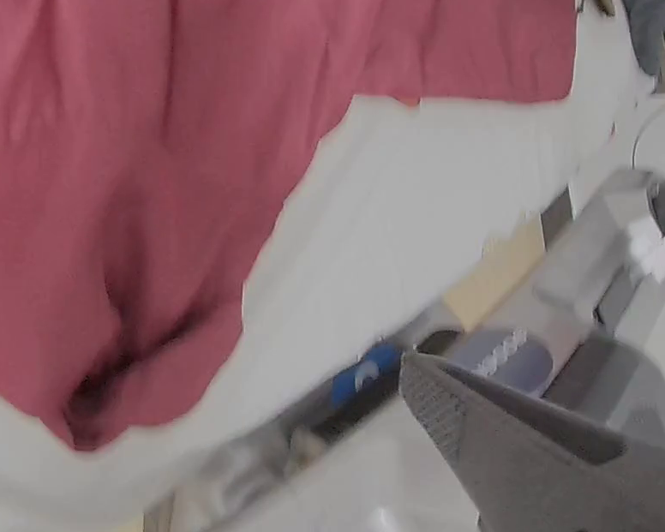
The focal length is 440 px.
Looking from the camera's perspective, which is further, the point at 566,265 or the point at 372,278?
the point at 566,265

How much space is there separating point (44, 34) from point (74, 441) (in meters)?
0.19

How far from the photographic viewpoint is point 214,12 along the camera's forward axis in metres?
0.19

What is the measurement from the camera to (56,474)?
195mm

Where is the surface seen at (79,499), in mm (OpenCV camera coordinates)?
(-123, 134, 208)

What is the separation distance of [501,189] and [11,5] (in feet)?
1.24

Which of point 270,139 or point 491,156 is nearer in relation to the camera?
point 270,139

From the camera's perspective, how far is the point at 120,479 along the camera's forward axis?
0.731 ft

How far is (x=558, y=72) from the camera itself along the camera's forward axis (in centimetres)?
39.4

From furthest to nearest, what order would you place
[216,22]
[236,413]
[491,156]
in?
1. [491,156]
2. [236,413]
3. [216,22]

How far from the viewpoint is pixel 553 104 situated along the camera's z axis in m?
0.43

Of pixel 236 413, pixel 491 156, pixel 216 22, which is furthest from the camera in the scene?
pixel 491 156

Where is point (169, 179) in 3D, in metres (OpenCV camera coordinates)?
(-0.070, -0.036, 0.181)

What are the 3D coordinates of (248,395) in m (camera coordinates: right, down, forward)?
(-0.045, 0.076, 0.260)

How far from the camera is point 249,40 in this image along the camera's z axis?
0.20 meters

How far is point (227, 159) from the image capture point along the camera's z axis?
19.6cm

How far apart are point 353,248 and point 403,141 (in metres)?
0.08

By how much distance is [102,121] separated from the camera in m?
0.16

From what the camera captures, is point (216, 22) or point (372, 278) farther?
point (372, 278)

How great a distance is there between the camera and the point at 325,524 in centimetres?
26.1

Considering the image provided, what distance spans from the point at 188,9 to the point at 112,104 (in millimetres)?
64

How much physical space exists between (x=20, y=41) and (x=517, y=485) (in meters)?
0.21

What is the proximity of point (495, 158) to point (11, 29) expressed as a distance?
0.36m
